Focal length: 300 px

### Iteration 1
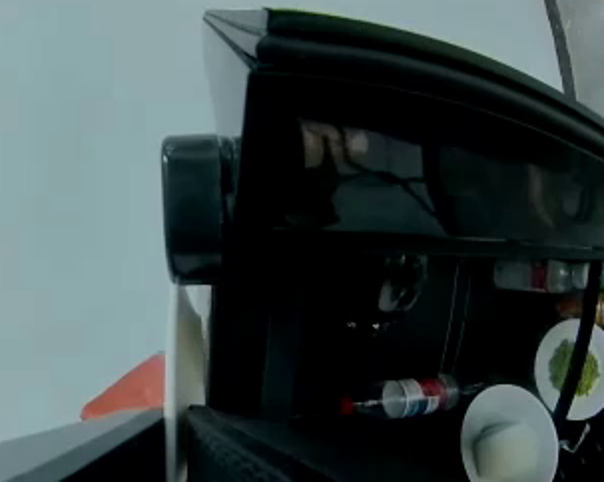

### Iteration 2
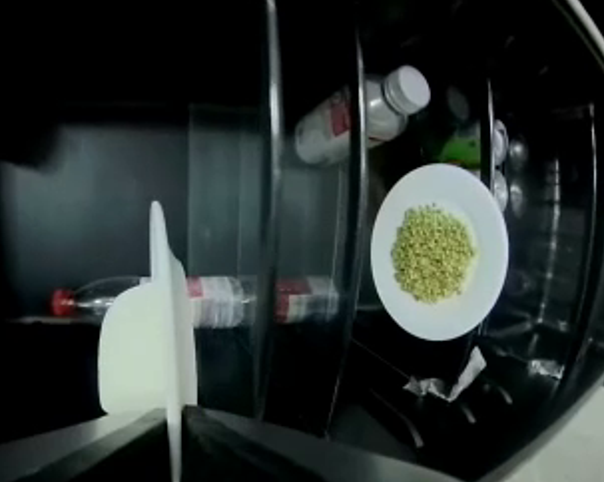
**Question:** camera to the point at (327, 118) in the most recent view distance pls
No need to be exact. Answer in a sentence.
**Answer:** Its depth is about 13 inches.

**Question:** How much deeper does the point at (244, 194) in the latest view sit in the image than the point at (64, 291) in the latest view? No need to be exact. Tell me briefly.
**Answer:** Roughly 5 inches farther from the camera.

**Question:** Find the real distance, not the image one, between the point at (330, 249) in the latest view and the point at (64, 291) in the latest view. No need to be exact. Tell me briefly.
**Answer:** roughly 14 inches

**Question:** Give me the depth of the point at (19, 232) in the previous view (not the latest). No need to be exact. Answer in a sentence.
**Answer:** I'd estimate 13 inches.

